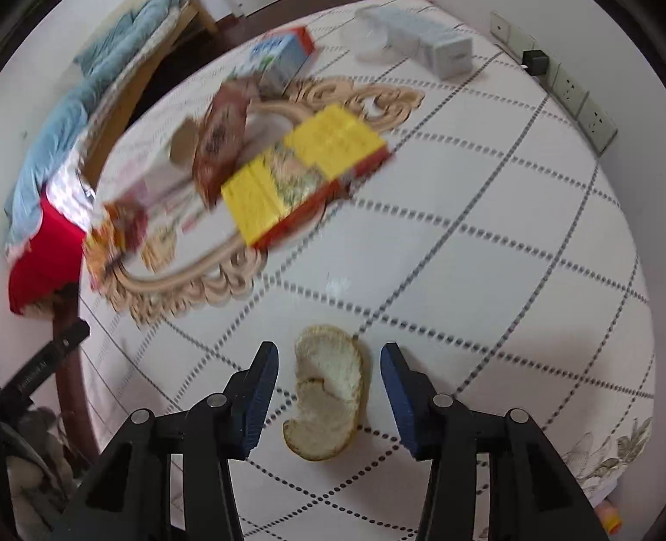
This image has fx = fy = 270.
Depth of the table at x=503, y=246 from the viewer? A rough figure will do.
approx. 12 centimetres
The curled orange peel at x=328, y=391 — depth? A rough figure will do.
approx. 13 centimetres
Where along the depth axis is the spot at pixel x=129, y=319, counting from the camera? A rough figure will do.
approx. 19 centimetres
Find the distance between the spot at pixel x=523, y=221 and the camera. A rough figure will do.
approx. 12 centimetres
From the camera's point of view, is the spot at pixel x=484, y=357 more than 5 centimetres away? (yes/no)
yes
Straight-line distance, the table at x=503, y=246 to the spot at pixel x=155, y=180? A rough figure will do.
approx. 26 centimetres
